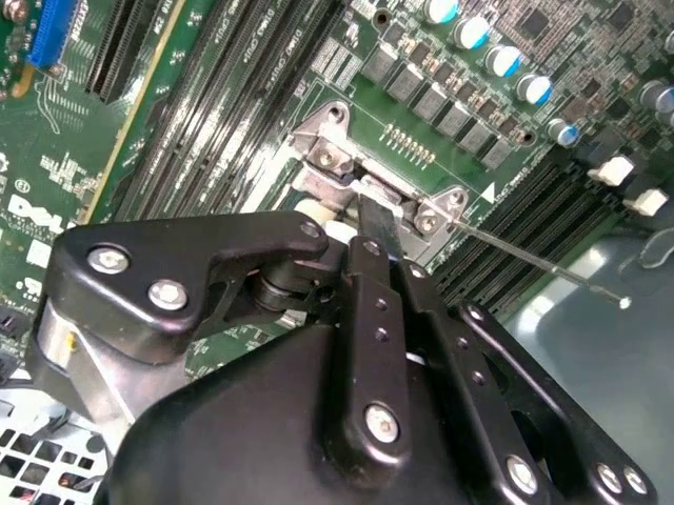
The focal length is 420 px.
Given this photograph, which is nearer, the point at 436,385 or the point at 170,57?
the point at 436,385

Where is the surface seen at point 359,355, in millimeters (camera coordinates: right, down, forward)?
(4, 18, 73)

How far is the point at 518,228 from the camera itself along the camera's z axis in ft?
0.544

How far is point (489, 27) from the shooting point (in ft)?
0.424

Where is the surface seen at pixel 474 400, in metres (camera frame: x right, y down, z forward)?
(0.025, 0.027, 0.076)

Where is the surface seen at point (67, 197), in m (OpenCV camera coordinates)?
(-0.102, -0.020, 0.158)

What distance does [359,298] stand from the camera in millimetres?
90

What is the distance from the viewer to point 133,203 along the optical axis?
0.510 ft

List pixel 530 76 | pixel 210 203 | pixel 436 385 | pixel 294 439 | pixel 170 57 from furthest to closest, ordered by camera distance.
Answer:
pixel 210 203
pixel 530 76
pixel 170 57
pixel 436 385
pixel 294 439

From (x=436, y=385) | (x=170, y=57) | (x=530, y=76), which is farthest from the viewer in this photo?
(x=530, y=76)

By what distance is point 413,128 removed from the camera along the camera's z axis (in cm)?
14.6

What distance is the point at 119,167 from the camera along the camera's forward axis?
0.125m

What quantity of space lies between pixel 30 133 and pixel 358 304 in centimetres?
13.5

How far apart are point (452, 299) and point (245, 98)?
11.7 centimetres

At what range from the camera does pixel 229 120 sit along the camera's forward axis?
0.464ft

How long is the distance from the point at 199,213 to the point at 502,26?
12.2 cm

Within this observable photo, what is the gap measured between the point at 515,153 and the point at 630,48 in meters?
0.046

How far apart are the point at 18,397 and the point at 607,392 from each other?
11.59 inches

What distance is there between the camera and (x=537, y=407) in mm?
99

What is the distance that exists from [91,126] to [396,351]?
5.18 inches

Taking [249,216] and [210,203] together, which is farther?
[210,203]

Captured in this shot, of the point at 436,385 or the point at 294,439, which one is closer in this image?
the point at 294,439

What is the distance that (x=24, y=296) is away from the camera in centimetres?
18.2
